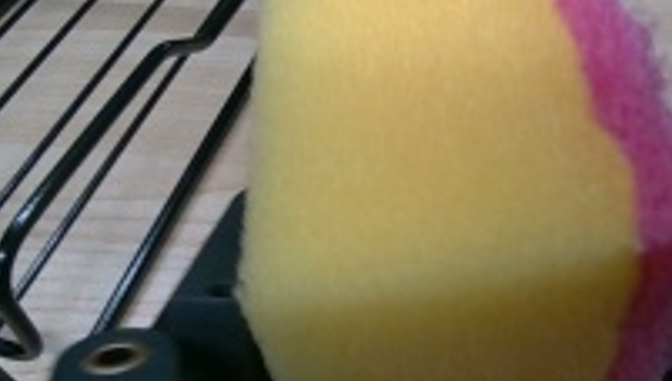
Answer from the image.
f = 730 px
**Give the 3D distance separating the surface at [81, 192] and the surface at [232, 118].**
Roughly 0.046 m

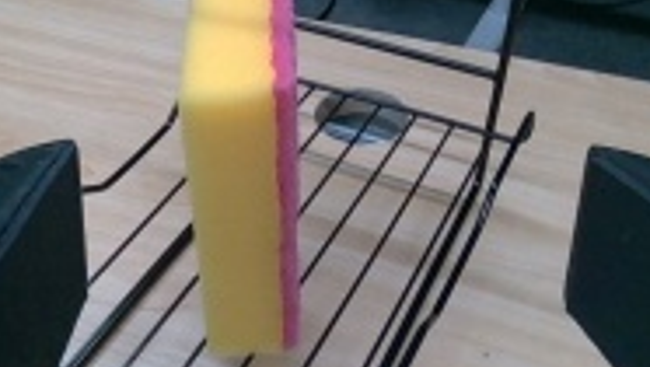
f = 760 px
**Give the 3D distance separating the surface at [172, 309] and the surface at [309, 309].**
Roughly 0.057 m

